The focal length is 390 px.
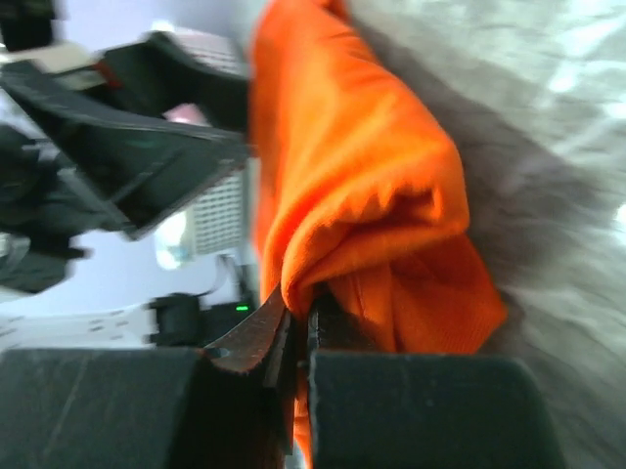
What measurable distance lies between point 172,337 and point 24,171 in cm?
33.0

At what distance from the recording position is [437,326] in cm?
10.1

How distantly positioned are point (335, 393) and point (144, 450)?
0.015 meters

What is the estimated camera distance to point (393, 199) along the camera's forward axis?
94 mm

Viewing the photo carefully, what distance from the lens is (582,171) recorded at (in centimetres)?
8.3

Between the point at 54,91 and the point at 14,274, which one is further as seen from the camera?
the point at 14,274

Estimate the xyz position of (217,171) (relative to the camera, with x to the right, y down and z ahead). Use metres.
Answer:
(-0.051, -0.031, 0.192)

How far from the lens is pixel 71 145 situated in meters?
0.190

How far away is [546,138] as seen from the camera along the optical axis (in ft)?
0.298

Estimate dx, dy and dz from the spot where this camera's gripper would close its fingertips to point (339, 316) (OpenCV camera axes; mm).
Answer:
(10, 3, -52)

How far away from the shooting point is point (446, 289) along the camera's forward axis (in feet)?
0.350

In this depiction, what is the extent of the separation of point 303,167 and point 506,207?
0.059 meters

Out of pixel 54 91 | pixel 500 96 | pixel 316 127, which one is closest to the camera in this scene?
pixel 500 96

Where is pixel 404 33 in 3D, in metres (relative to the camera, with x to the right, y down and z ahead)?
(0.031, -0.074, 0.143)

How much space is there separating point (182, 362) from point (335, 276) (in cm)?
6.9

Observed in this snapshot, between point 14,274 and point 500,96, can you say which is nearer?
point 500,96

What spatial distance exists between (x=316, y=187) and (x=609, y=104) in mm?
67

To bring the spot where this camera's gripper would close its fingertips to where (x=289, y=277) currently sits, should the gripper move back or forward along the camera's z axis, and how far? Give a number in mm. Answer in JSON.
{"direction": "back", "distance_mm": 52}

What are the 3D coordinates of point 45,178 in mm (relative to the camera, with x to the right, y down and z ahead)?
(-187, -37, 258)

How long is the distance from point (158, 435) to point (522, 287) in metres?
0.097

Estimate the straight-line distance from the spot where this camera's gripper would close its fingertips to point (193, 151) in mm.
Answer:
90

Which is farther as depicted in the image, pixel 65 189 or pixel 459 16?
pixel 65 189

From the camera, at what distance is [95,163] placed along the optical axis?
0.197 meters

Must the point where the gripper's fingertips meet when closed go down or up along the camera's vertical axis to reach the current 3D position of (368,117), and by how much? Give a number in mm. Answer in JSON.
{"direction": "up", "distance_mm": 52}

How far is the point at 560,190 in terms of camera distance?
0.088m

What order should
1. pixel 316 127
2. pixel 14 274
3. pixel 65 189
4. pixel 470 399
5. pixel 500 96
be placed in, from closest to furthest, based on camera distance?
pixel 470 399 → pixel 500 96 → pixel 316 127 → pixel 65 189 → pixel 14 274

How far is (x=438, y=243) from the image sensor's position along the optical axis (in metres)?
0.105
